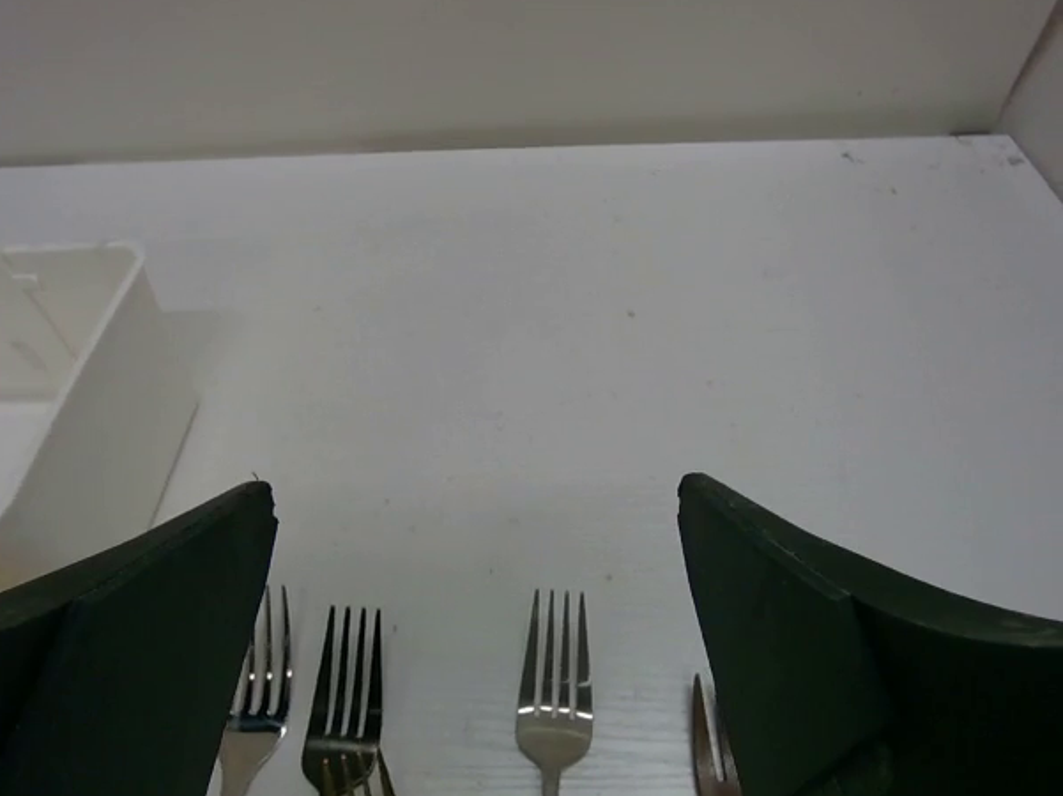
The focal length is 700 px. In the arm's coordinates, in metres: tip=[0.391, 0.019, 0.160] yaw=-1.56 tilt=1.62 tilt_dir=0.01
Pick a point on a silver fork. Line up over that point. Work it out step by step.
Silver fork: at (554, 729)
Where the gripper would land: (515, 712)
Offset right in the picture ≈ 0.013 m
Offset up in the picture ≈ -0.007 m
Picture right, in the arm's axes = (cos(yaw), sin(yaw)) = (cos(-1.56), sin(-1.56)) = (0.011, -1.000)
Picture up, in the arm's axes = (-sin(yaw), cos(yaw)) = (1.000, 0.011)
Move = offset right × picture right + offset up × picture up = 0.013 × (0.011, -1.000) + (-0.007) × (1.000, 0.011) = (-0.007, -0.013) m
Goal = tip + move = (0.391, 0.019) + (-0.007, -0.013) = (0.384, 0.006) m
Length of the move = √((-0.007)² + (-0.013)²) = 0.015 m
Lined up already (within 0.02 m)? 0.015 < 0.02, so yes
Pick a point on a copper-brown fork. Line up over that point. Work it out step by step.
Copper-brown fork: at (715, 782)
Where the gripper would land: (515, 712)
Offset right in the picture ≈ 0.065 m
Offset up in the picture ≈ -0.025 m
Picture right, in the arm's axes = (cos(yaw), sin(yaw)) = (cos(-1.56), sin(-1.56)) = (0.011, -1.000)
Picture up, in the arm's axes = (-sin(yaw), cos(yaw)) = (1.000, 0.011)
Move = offset right × picture right + offset up × picture up = 0.065 × (0.011, -1.000) + (-0.025) × (1.000, 0.011) = (-0.024, -0.065) m
Goal = tip + move = (0.391, 0.019) + (-0.024, -0.065) = (0.367, -0.046) m
Length of the move = √((-0.024)² + (-0.065)²) = 0.069 m
Lined up already (within 0.02 m)? 0.069 ≥ 0.02, so no
